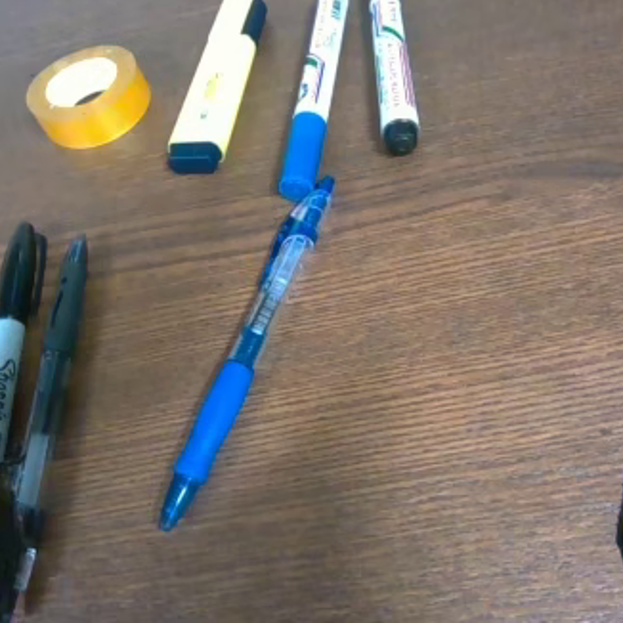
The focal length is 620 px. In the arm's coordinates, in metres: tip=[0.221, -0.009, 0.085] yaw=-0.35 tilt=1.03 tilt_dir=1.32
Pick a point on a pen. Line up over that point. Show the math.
Pen: pixel (299, 230)
Going straight down, the gripper lands at: (380, 592)
Gap right in the picture ≈ -0.025 m
Gap up in the picture ≈ 0.125 m
Picture right, in the arm's axes = (cos(yaw), sin(yaw)) = (cos(-0.35), sin(-0.35)) = (0.939, -0.343)
Picture up, in the arm's axes = (-sin(yaw), cos(yaw)) = (0.343, 0.939)
Move = gap right × picture right + gap up × picture up = -0.025 × (0.939, -0.343) + 0.125 × (0.343, 0.939) = (0.019, 0.126) m
Target = tip + move = (0.221, -0.009) + (0.019, 0.126) = (0.240, 0.117) m
Distance to move = √(0.019² + 0.126²) = 0.127 m
Lined up before moving (within 0.02 m)? 0.127 ≥ 0.02, so no
